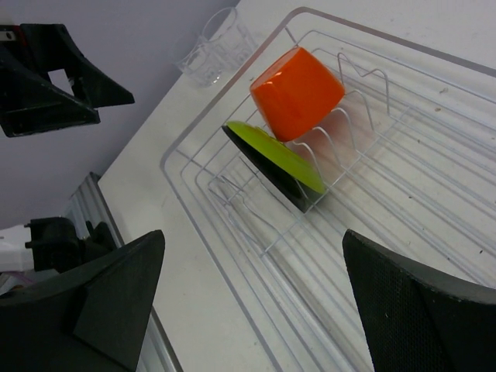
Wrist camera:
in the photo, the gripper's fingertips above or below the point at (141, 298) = above
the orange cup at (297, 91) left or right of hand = right
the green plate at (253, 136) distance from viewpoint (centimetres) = 33
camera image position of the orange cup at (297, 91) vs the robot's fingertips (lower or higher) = higher
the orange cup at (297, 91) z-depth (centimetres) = 35
